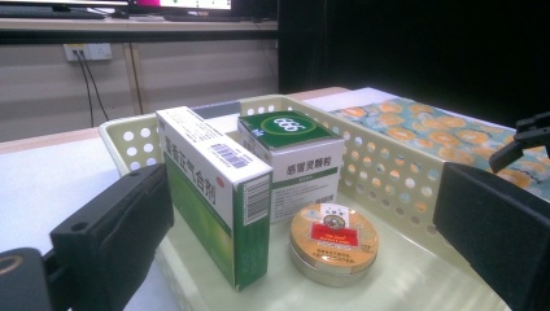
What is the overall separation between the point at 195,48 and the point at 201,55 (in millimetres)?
52

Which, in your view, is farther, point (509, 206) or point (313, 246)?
point (313, 246)

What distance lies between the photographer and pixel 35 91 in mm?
1196

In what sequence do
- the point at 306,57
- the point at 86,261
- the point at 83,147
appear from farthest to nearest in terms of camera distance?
the point at 306,57, the point at 83,147, the point at 86,261

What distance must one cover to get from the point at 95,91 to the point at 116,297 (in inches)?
61.05

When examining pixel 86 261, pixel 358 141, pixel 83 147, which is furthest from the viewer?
pixel 83 147

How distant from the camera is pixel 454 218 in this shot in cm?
8.3

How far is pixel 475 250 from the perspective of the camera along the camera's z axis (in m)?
0.076

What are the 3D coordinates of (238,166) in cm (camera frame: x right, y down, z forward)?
(-2.3, 0.7, 17.4)

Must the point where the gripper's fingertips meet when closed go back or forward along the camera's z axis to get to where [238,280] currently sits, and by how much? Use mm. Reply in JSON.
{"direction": "forward", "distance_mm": 83}

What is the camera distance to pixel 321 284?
0.689 ft

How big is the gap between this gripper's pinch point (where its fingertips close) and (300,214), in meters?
0.134

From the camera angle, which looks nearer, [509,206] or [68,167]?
[509,206]

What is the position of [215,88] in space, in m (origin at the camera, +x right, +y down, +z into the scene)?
(-0.367, -0.416, 1.745)

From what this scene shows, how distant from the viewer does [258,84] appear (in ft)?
6.363

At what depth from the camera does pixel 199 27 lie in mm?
1215

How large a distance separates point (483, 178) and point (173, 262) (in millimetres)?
128

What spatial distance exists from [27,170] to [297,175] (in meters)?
0.315

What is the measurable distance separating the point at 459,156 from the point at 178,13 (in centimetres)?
158.9

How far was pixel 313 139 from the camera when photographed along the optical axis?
24.7cm

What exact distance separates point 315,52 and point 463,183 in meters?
1.624

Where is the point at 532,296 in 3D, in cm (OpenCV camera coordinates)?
(5.8, 3.2, 6.3)

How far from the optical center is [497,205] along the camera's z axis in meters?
0.069

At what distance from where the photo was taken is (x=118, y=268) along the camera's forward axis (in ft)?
0.215

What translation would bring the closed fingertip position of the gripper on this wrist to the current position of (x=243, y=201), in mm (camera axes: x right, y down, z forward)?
(-29, 20, 56)

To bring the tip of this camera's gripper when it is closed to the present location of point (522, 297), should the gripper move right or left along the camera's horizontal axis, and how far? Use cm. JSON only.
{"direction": "right", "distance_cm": 4.6}

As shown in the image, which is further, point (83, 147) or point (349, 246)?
point (83, 147)
